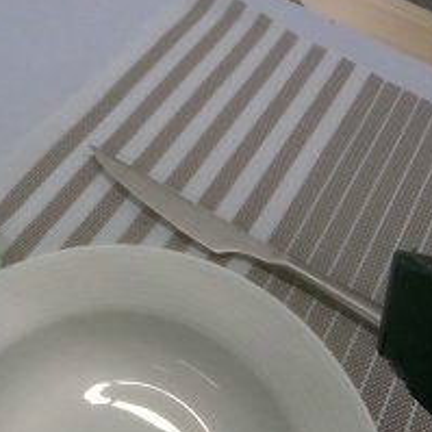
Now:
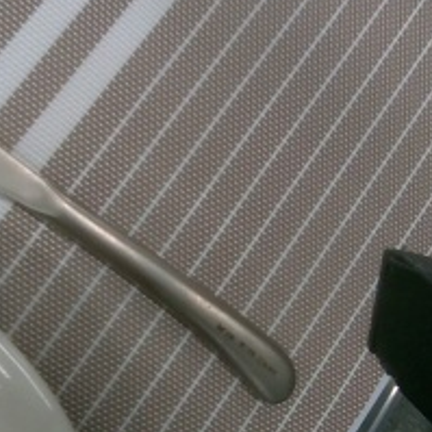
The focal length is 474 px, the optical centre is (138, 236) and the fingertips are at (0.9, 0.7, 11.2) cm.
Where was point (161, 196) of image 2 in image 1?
[341, 253]
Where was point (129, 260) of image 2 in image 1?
[329, 293]
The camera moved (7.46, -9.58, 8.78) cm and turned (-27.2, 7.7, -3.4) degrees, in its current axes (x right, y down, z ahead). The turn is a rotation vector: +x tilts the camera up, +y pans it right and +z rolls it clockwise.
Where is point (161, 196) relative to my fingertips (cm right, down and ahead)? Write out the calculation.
Match in image 1: (341, 253)
Lens distortion: small
With the camera's turn undone = (341, 253) rotated by (27.2, -7.7, 3.4) degrees = (289, 30)
Disparity in y = 30 − 196 = -166 px
Pixels from centre = 30 − 236 = -206 px
Depth = (focal length × move down − pixels from centre × move ahead) / disparity = (474 × (-9.58) − (-206) × 8.78) / (-166) = (-4540.92 − (-1808.68)) / (-166) = -2732.24 / (-166) = 16.5 cm
Right of the camera = (x − centre x) × depth / focal length = (161 − 138) × 16.5 / 474 = 0.8 cm
Down from the camera = (y − centre y) × depth / focal length = (196 − 236) × 16.5 / 474 = -1.4 cm
Offset = (right, down, depth) − fingertips = (0.8, -1.4, 16.5) − (0.9, 0.7, 11.2) = (-0.1, -2.1, 5.3) cm
If I closed now, would that point be between the fingertips? no
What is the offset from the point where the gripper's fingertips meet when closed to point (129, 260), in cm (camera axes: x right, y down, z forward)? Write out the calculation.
Match in image 1: (329, 293)
Lens distortion: small
With the camera's turn undone = (329, 293) rotated by (27.2, -7.7, 3.4) degrees = (268, 73)
Disparity in y = 73 − 260 = -187 px
Pixels from centre = 73 − 236 = -163 px
Depth = (focal length × move down − pixels from centre × move ahead) / disparity = (474 × (-9.58) − (-163) × 8.78) / (-187) = (-4540.92 − (-1431.14)) / (-187) = -3109.78 / (-187) = 16.6 cm
Right of the camera = (x − centre x) × depth / focal length = (129 − 138) × 16.6 / 474 = -0.3 cm
Down from the camera = (y − centre y) × depth / focal length = (260 − 236) × 16.6 / 474 = 0.8 cm
Offset = (right, down, depth) − fingertips = (-0.3, 0.8, 16.6) − (0.9, 0.7, 11.2) = (-1.2, 0.1, 5.4) cm
If I closed now, would that point be between the fingertips? no
